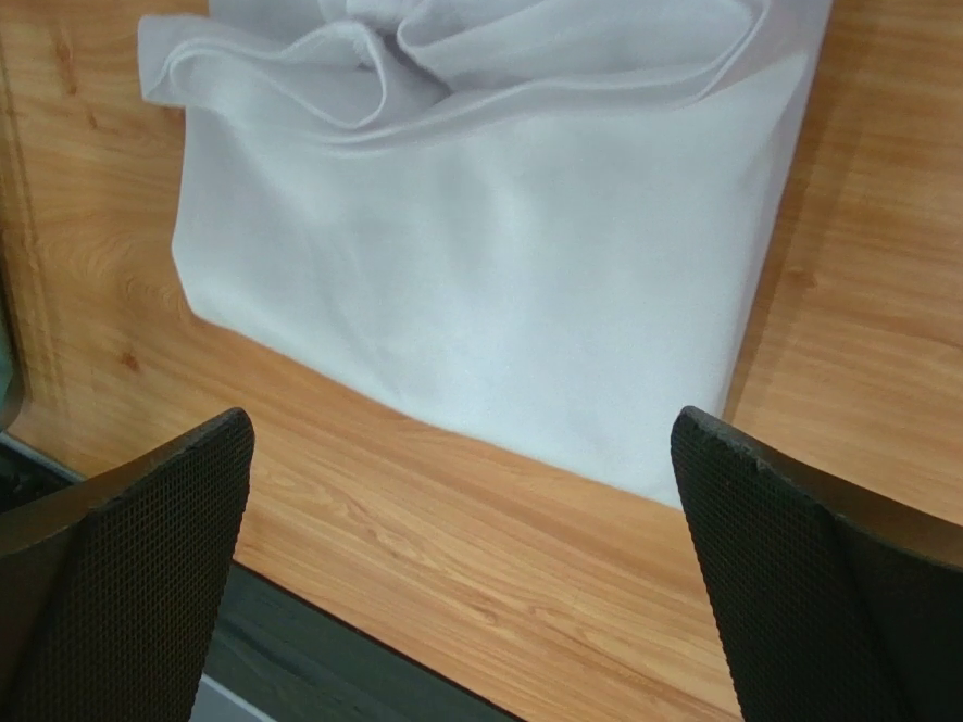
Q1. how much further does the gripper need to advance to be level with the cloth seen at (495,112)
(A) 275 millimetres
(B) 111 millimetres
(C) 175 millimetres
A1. B

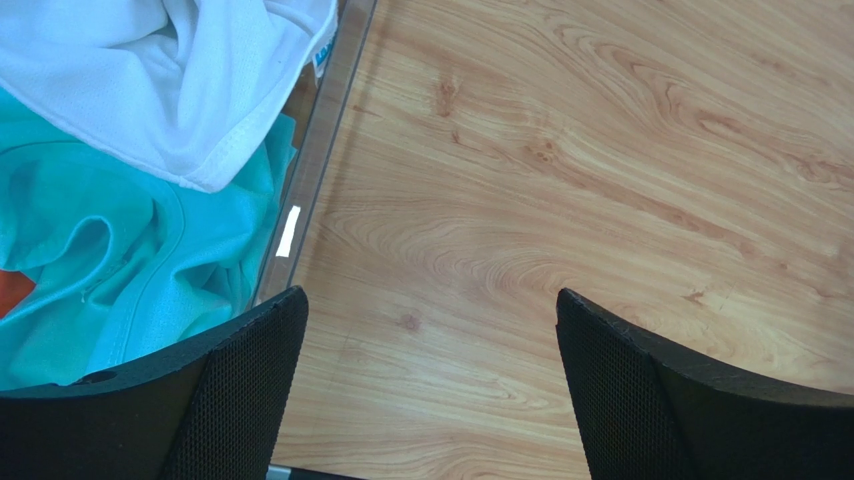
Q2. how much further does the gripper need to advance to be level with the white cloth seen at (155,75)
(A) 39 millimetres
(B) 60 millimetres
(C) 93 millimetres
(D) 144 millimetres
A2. C

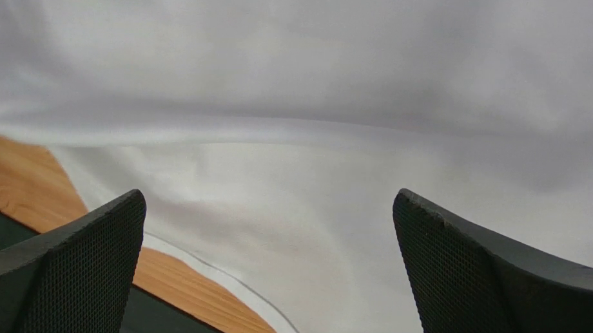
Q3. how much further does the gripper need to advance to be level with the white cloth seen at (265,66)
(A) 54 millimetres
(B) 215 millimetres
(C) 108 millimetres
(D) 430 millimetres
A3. C

